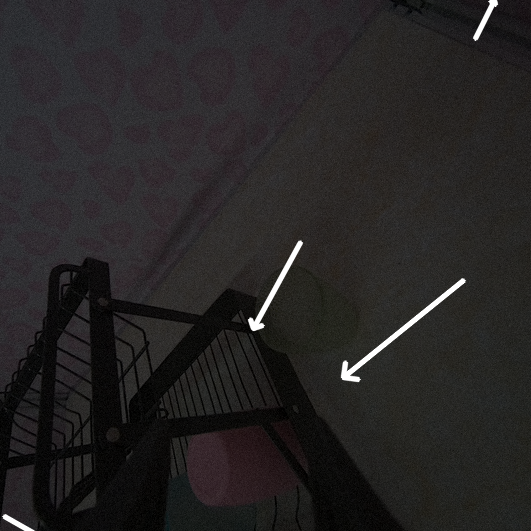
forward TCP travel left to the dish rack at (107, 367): 9.1 centimetres
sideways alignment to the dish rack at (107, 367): left: 8.5 centimetres
